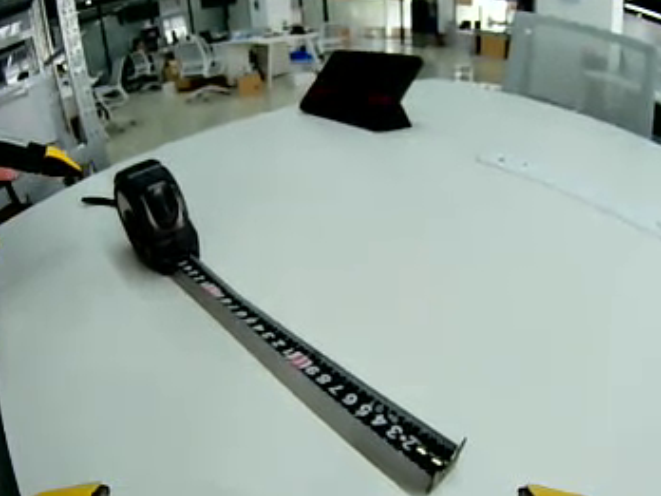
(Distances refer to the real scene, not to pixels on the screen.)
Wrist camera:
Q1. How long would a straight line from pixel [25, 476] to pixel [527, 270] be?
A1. 38.7 cm.

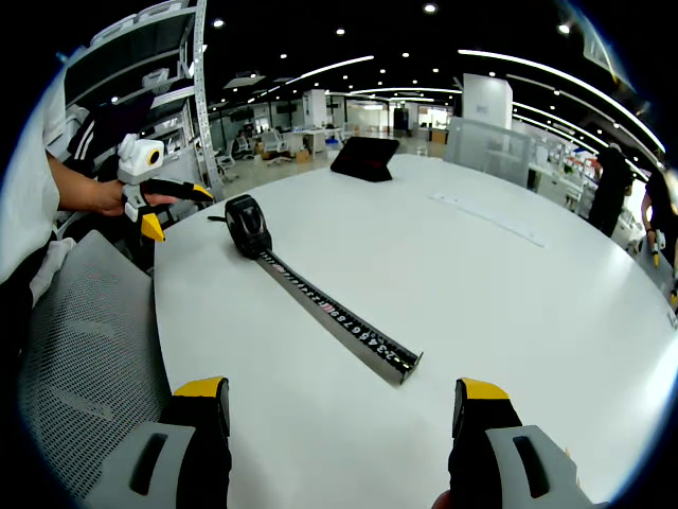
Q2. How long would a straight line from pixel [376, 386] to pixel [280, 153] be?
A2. 487.0 cm.

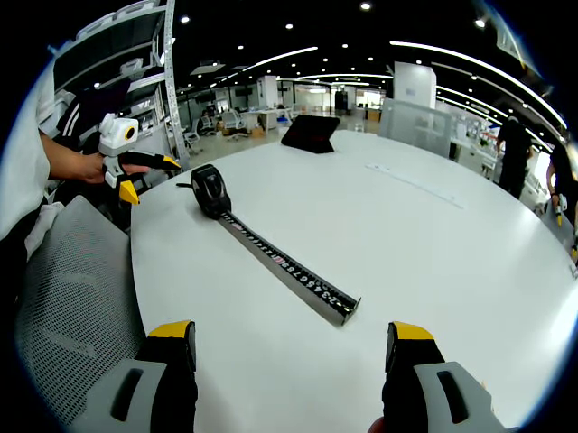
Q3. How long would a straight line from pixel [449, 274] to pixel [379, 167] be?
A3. 38.9 cm.

